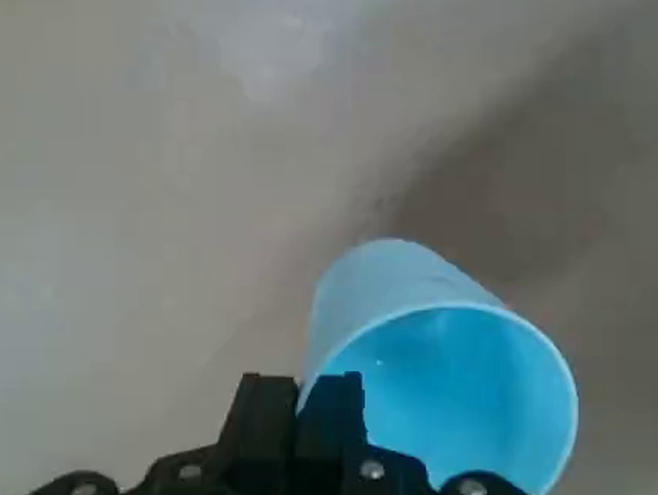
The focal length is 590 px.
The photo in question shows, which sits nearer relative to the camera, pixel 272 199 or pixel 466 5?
pixel 466 5

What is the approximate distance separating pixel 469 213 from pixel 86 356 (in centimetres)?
23.6

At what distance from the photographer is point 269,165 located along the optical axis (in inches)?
11.51

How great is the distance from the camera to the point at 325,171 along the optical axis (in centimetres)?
29.0

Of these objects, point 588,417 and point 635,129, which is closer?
point 635,129

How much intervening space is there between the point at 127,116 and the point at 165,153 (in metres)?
0.026

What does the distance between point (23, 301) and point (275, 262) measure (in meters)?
0.153

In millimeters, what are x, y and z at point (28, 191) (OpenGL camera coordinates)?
(-160, 30, -315)

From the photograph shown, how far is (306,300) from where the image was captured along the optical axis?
31.9 cm

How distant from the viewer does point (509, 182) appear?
280 mm

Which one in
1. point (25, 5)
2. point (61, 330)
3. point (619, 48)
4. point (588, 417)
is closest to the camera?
point (619, 48)

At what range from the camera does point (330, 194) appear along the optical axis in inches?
11.57

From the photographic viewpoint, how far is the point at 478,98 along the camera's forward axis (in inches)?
10.50

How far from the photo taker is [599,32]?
24.9cm

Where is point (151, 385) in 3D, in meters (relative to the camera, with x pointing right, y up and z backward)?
(-0.105, -0.082, -0.355)

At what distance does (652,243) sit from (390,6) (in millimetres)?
169

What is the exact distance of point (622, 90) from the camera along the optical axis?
0.257 m
